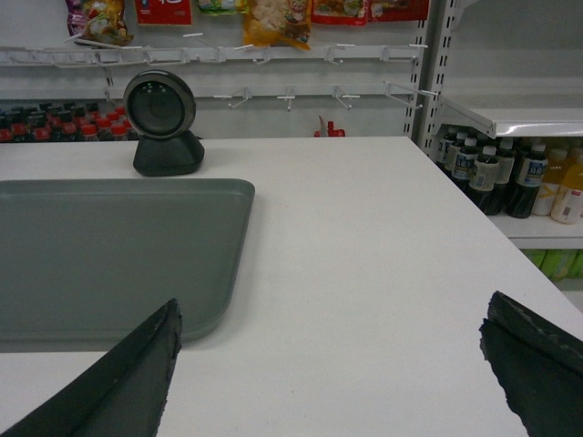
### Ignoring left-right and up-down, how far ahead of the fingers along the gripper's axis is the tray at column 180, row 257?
That'd be 0.21 meters.

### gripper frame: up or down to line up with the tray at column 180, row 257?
It's down.

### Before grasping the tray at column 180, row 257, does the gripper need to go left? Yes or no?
yes

